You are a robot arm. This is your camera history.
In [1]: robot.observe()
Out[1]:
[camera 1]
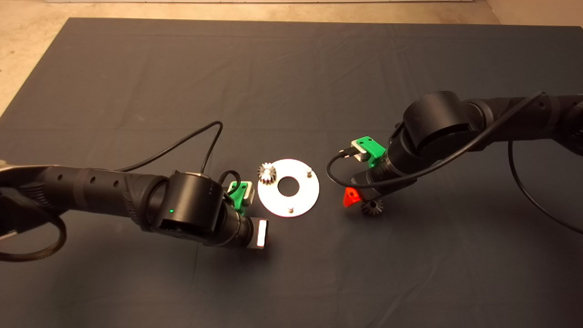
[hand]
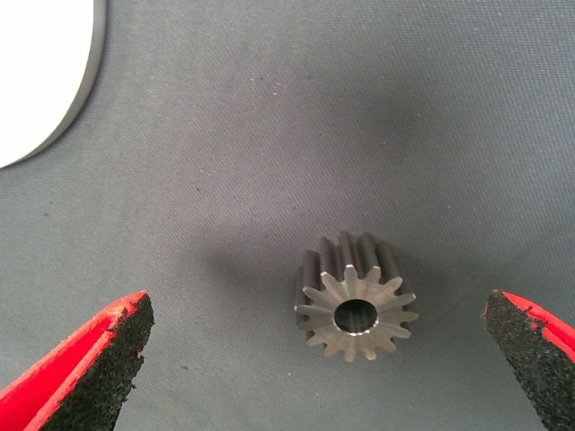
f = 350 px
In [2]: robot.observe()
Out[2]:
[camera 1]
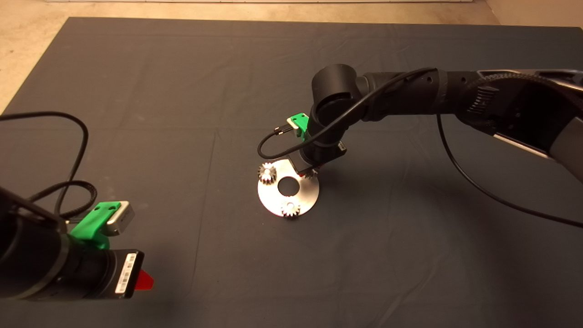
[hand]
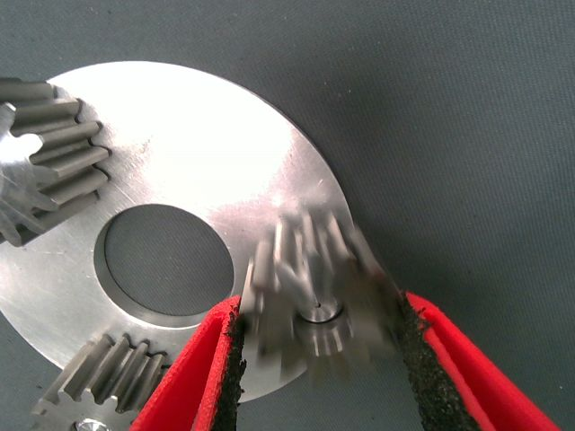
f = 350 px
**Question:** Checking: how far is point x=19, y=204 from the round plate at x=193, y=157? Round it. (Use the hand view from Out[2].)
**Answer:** 0.05 meters.

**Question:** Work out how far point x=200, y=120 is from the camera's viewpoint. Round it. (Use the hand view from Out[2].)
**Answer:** 0.10 meters.

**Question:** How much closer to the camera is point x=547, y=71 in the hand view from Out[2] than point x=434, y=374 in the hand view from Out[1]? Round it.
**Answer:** 0.06 meters.

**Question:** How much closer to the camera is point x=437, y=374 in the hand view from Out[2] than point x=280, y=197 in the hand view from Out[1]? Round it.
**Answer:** 0.06 meters.

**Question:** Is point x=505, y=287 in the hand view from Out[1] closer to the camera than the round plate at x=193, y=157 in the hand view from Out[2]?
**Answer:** Nope.

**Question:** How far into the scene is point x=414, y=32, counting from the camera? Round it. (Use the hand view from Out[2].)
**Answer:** 0.10 meters.

